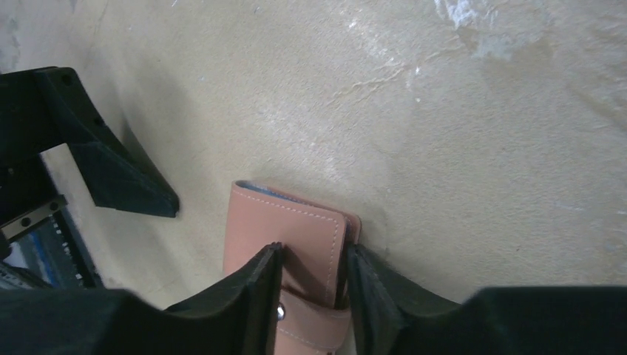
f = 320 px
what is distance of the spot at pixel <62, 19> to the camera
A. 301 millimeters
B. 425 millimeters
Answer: A.
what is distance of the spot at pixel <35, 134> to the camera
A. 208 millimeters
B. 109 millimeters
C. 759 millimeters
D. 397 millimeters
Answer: A.
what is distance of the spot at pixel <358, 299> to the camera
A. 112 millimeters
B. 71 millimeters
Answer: A.
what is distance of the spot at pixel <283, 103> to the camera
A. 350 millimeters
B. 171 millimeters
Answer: B.
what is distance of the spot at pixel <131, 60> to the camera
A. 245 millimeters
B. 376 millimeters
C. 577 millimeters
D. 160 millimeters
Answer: A.
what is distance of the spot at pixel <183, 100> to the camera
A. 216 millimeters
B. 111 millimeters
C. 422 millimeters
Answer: A.
